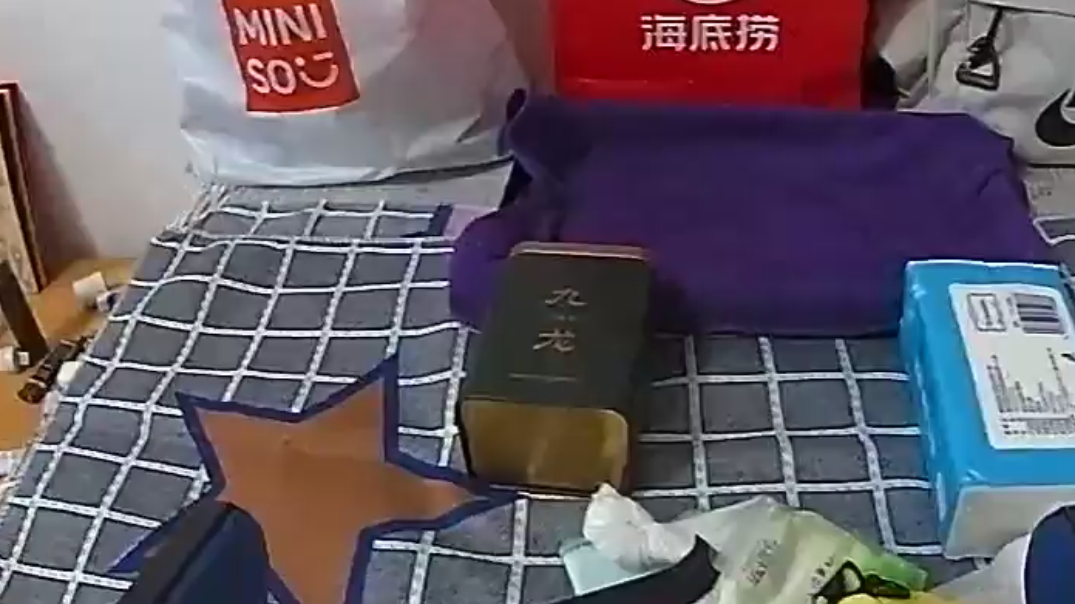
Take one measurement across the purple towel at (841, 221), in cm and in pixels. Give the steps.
Real span ≈ 34.3 cm
Edge pixels: (497, 211), (1035, 227)
Span in the image = sqrt((1035 - 497)^2 + (227 - 211)^2) = 538 px
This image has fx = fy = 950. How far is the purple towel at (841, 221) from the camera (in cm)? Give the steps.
Depth = focal length * real span / span in the image = 950 * 34.3 / 538 = 60.6 cm
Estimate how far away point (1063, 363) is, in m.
0.434
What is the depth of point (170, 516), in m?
0.418
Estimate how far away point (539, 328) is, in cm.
45.2
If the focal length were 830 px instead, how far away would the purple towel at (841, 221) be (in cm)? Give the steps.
Depth = focal length * real span / span in the image = 830 * 34.3 / 538 = 52.9 cm
